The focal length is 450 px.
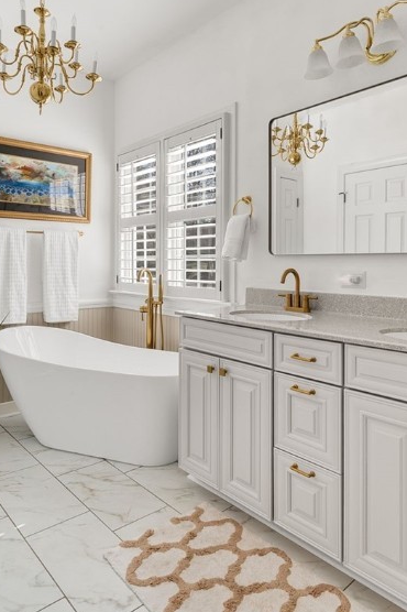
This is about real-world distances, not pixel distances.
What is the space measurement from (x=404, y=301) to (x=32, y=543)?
1.87m

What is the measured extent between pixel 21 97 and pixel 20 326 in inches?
69.0

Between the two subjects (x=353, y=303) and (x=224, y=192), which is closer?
(x=353, y=303)

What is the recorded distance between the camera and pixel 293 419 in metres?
1.84

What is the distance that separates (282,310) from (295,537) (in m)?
1.03

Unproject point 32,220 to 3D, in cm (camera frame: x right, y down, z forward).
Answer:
(-134, -67, 343)

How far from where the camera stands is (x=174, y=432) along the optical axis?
2.59 metres

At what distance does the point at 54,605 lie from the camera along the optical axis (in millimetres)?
1591

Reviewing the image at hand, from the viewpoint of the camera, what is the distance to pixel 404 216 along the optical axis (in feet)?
6.50

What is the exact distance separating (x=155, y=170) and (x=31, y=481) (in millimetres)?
2277

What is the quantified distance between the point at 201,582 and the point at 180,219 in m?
2.20

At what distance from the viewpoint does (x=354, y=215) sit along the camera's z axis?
7.09 feet

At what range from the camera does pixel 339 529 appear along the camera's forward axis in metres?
1.70

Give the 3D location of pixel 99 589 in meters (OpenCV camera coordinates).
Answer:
(-0.37, 1.00, 1.67)

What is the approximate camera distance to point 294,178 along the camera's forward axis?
2.42 meters

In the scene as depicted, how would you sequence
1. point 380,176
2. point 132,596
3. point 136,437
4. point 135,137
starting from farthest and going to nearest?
point 135,137, point 136,437, point 380,176, point 132,596

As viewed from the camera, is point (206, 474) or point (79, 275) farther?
point (79, 275)

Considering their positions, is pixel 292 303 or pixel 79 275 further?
pixel 79 275

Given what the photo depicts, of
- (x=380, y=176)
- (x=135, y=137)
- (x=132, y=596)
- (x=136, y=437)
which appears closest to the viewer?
(x=132, y=596)

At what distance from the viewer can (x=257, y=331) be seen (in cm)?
195

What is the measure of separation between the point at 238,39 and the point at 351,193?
131cm

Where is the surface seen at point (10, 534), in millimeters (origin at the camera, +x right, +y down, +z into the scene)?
(-823, 963, 1969)

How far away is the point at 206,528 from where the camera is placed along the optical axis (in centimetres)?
206
